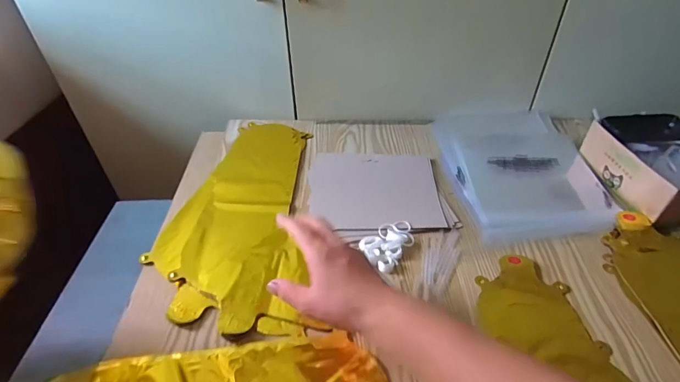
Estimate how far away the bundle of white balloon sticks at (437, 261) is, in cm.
49.7
